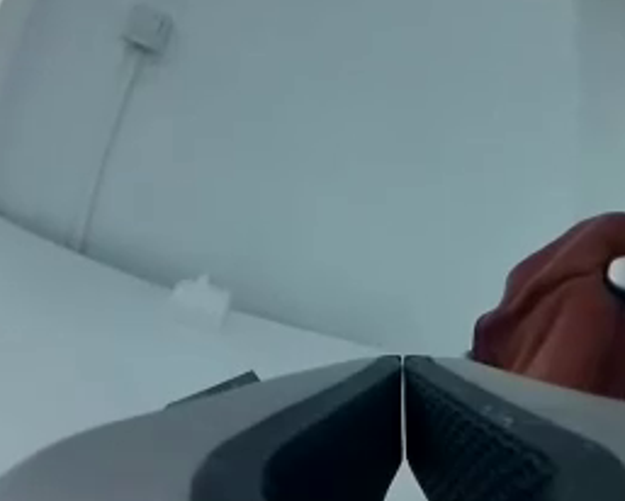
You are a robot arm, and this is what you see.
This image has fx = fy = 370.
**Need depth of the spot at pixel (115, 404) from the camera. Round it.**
About 44 centimetres.

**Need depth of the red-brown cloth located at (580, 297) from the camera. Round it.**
About 18 centimetres.

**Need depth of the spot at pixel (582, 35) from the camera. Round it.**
About 81 centimetres.

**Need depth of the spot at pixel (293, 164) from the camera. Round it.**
About 81 centimetres.

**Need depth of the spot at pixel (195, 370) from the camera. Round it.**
About 57 centimetres.

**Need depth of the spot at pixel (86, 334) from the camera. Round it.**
About 55 centimetres.

